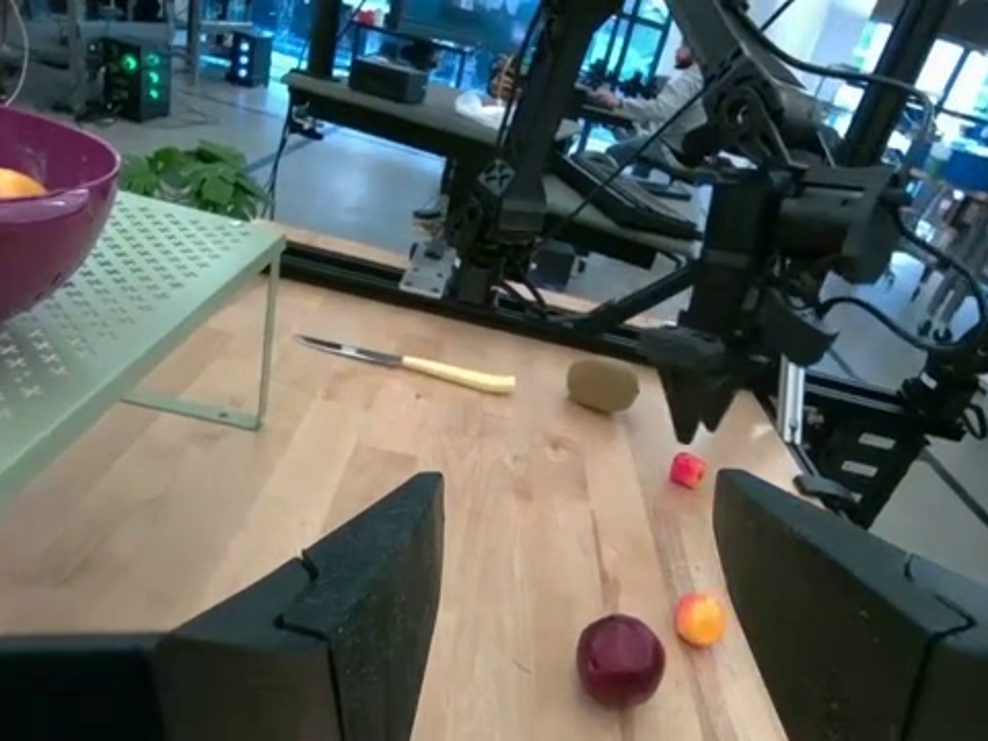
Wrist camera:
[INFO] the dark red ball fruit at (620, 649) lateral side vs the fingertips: right
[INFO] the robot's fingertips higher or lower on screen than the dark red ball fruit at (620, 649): higher
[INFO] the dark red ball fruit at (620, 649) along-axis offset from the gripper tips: 18.7 cm
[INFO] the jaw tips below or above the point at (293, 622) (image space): above
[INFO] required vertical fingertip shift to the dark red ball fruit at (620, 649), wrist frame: 20.2 cm down
